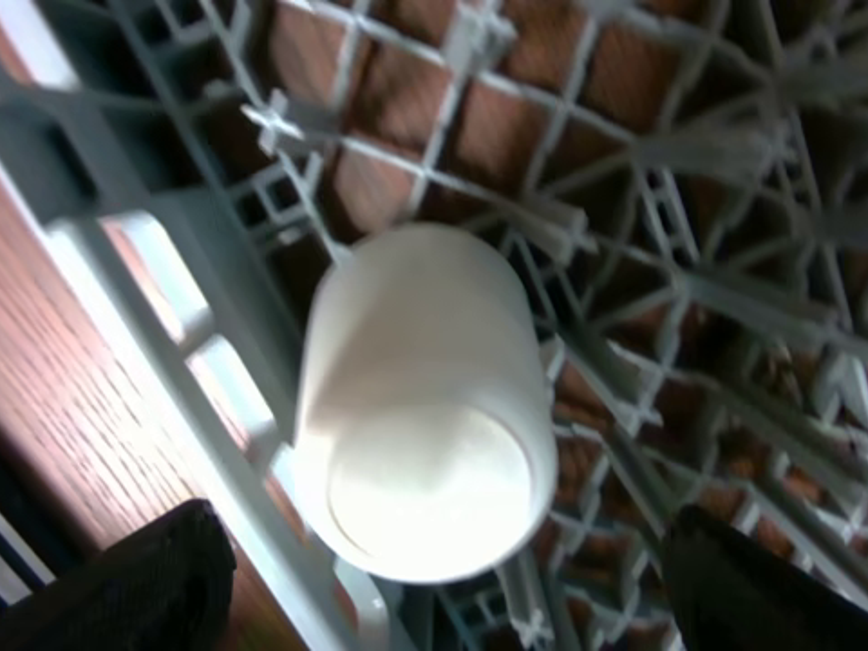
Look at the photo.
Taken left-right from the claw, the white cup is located 0.3 cm left.
